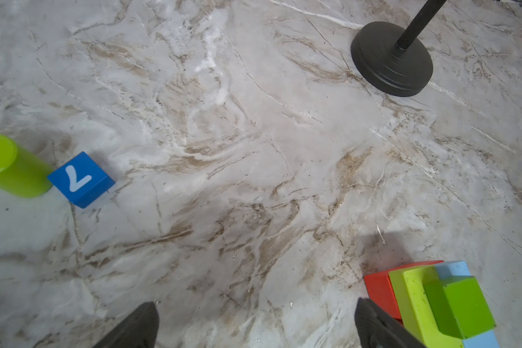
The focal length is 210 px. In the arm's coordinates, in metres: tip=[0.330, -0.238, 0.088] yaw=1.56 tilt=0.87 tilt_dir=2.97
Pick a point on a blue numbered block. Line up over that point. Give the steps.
Blue numbered block: at (81, 180)
Spot straight below the gripper: (237, 304)
Offset right in the image ≈ -0.124 m
Offset up in the image ≈ 0.084 m
Image right, in the arm's axes = (cos(yaw), sin(yaw)) = (cos(1.56), sin(1.56)) = (0.011, 1.000)
Image up, in the arm's axes = (-sin(yaw), cos(yaw)) = (-1.000, 0.011)
Move = offset right · image right + offset up · image up = -0.124 · (0.011, 1.000) + 0.084 · (-1.000, 0.011) = (-0.085, -0.123) m
Target = tip + move = (0.330, -0.238) + (-0.085, -0.123) = (0.245, -0.361) m
Distance to move = √((-0.085)² + (-0.123)²) = 0.150 m
Lined up before moving (within 0.02 m)? 0.150 ≥ 0.02, so no
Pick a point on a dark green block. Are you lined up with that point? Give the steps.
Dark green block: at (456, 299)
Spot straight below the gripper: (237, 304)
Offset right in the image ≈ 0.134 m
Offset up in the image ≈ 0.003 m
Image right, in the arm's axes = (cos(yaw), sin(yaw)) = (cos(1.56), sin(1.56)) = (0.011, 1.000)
Image up, in the arm's axes = (-sin(yaw), cos(yaw)) = (-1.000, 0.011)
Move = offset right · image right + offset up · image up = 0.134 · (0.011, 1.000) + 0.003 · (-1.000, 0.011) = (-0.002, 0.134) m
Target = tip + move = (0.330, -0.238) + (-0.002, 0.134) = (0.328, -0.104) m
Distance to move = √((-0.002)² + 0.134²) = 0.134 m
Lined up (within 0.02 m)? 0.134 ≥ 0.02, so no
